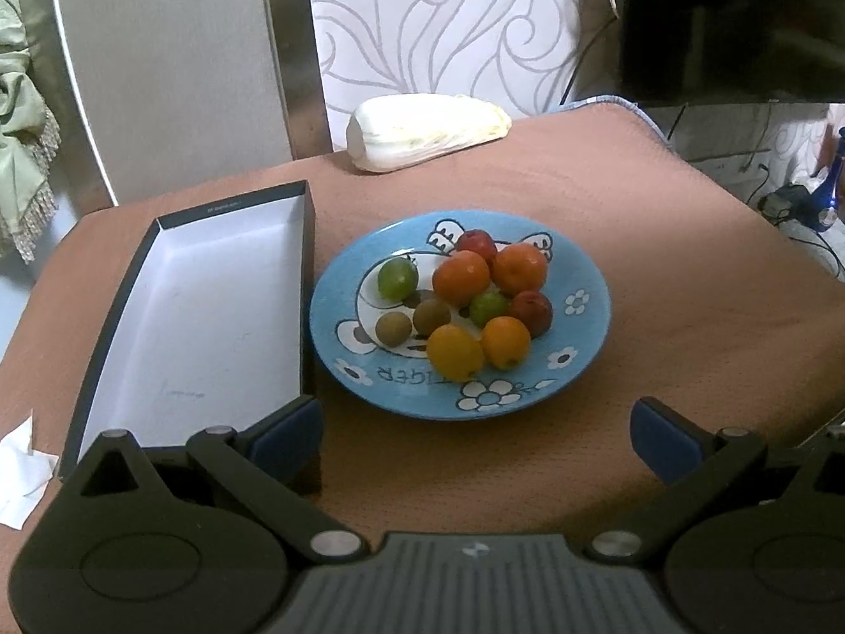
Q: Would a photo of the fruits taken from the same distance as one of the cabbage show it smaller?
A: yes
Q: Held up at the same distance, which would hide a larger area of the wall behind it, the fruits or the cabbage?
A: the cabbage
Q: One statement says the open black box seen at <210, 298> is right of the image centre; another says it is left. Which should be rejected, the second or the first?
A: the first
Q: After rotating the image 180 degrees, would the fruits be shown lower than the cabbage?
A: no
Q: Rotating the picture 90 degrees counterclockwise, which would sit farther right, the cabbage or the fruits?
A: the fruits
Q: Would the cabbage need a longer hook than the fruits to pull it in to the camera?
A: yes
